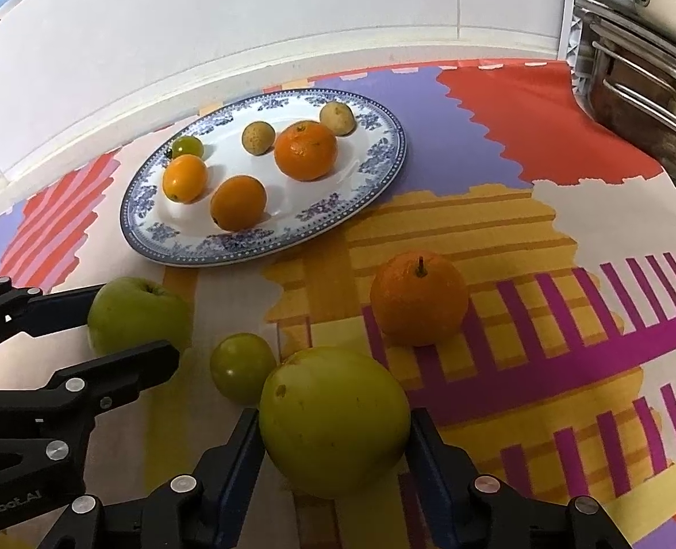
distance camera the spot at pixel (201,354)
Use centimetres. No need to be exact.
around 16 cm
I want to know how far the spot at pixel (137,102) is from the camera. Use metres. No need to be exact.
around 0.31 m
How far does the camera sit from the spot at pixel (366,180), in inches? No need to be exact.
around 8 in
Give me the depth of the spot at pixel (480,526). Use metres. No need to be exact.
around 0.06 m
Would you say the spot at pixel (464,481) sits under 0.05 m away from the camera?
no
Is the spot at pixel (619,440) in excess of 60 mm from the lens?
yes
